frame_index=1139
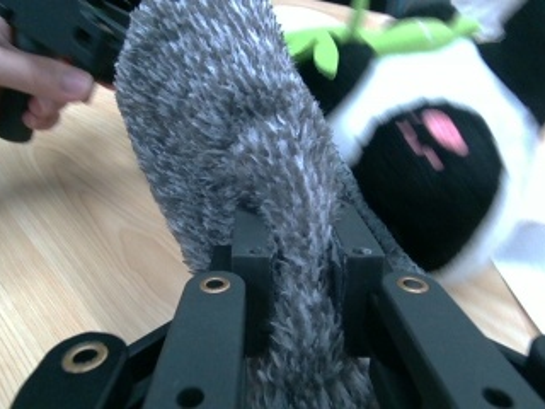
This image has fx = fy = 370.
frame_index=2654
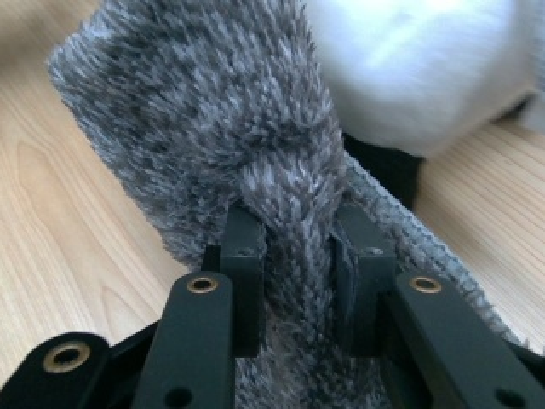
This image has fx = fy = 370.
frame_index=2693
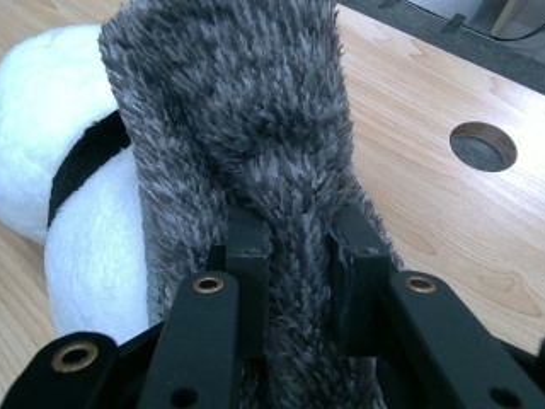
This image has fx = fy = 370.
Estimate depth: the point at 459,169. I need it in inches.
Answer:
11.0 inches
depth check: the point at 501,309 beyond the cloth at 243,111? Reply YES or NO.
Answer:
YES
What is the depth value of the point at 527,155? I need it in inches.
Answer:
11.3 inches
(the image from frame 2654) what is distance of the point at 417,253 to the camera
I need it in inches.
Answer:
4.0 inches
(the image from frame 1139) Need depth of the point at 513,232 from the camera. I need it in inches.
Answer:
8.9 inches
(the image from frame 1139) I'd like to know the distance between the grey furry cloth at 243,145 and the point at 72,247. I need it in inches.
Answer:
7.5 inches
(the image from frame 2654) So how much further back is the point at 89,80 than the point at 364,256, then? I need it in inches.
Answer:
0.8 inches
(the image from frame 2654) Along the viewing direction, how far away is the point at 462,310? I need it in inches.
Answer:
2.5 inches
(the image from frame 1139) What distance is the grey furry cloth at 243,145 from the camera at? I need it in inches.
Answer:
3.6 inches
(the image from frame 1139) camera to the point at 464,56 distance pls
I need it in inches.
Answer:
7.0 inches
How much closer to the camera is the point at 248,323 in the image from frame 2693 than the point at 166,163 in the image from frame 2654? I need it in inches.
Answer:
1.1 inches
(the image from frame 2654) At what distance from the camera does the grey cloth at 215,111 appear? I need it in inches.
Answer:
3.6 inches
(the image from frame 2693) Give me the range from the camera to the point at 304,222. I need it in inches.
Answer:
3.4 inches
